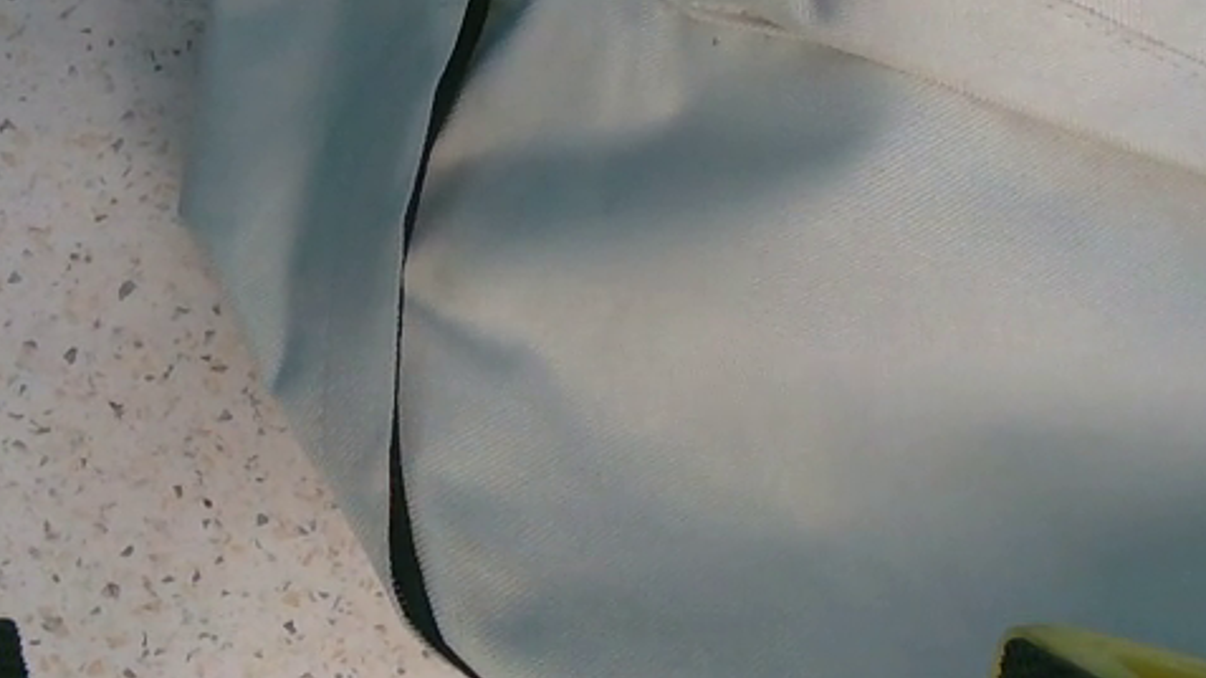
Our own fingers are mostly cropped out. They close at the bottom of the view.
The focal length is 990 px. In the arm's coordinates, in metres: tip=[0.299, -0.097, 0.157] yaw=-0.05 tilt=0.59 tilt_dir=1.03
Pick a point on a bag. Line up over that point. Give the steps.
Bag: at (742, 173)
Spot straight below the gripper: (350, 520)
Error right in the picture ≈ 0.075 m
Error up in the picture ≈ 0.067 m
Picture right, in the arm's axes = (cos(yaw), sin(yaw)) = (cos(-0.05), sin(-0.05)) = (0.999, -0.050)
Picture up, in the arm's axes = (-sin(yaw), cos(yaw)) = (0.050, 0.999)
Move = error right · picture right + error up · picture up = 0.075 · (0.999, -0.050) + 0.067 · (0.050, 0.999) = (0.078, 0.063) m
New position = tip + move = (0.299, -0.097) + (0.078, 0.063) = (0.377, -0.034) m
Length of the move = √(0.078² + 0.063²) = 0.100 m
Already lined up (within 0.02 m)? 0.100 ≥ 0.02, so no
